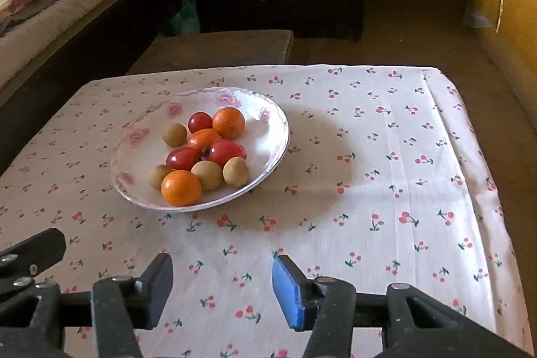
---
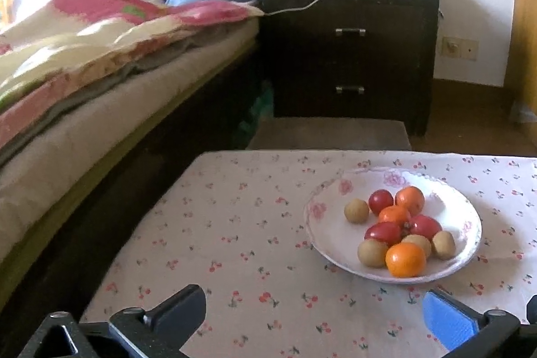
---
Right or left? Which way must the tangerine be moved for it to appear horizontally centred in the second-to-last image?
Right
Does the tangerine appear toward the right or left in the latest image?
Right
